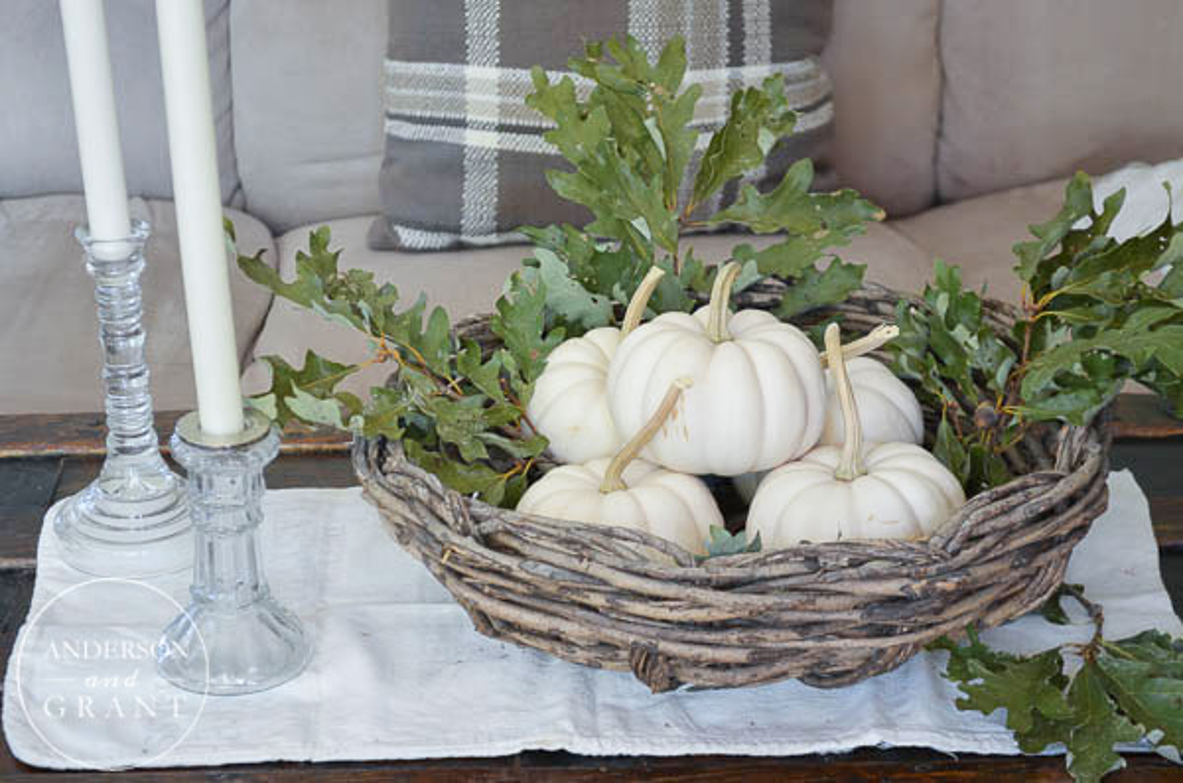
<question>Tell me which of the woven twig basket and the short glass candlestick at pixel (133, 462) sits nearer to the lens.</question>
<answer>The woven twig basket.</answer>
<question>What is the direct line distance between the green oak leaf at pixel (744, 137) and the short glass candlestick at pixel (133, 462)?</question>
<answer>44.8 cm.</answer>
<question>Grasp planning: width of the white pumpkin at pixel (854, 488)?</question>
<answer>12.0 cm.</answer>
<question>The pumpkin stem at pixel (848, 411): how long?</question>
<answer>8.8 cm.</answer>
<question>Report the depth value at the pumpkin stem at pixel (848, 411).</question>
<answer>113.9 cm.</answer>
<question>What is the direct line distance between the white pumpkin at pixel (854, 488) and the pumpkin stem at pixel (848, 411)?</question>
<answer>4.4 cm.</answer>
